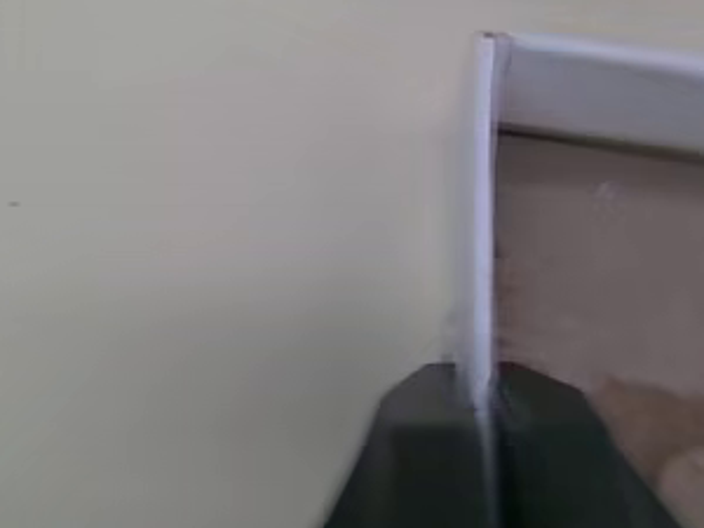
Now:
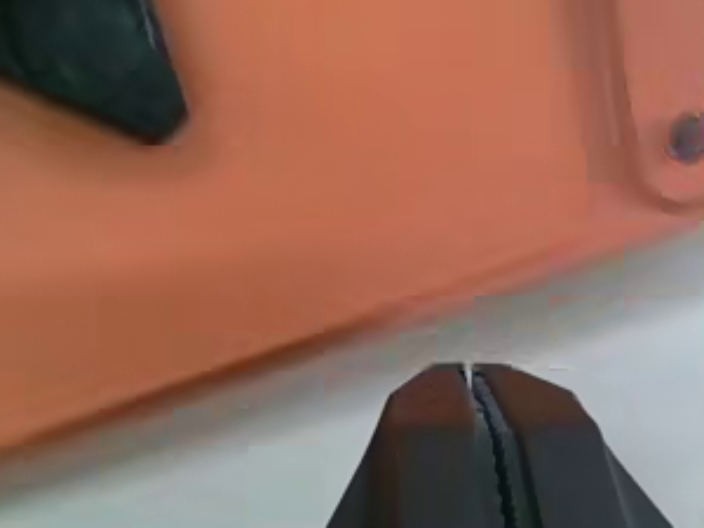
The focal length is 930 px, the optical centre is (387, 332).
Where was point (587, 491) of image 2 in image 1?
on the gripper
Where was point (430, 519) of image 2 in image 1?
on the gripper
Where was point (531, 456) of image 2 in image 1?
on the gripper
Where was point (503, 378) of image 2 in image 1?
on the gripper
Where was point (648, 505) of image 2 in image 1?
on the gripper
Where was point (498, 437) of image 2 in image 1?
on the gripper
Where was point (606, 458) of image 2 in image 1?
on the gripper
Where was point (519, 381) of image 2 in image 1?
on the gripper
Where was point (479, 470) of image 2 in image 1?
on the gripper
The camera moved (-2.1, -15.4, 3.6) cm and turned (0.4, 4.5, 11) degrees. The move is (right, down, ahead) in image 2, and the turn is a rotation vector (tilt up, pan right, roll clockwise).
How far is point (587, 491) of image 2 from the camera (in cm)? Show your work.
In image 1: it moves with the camera, so can't triangulate
Depth by eye: about 7.1 cm
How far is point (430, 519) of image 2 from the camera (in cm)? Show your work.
In image 1: it moves with the camera, so can't triangulate
Depth by eye: about 6.8 cm
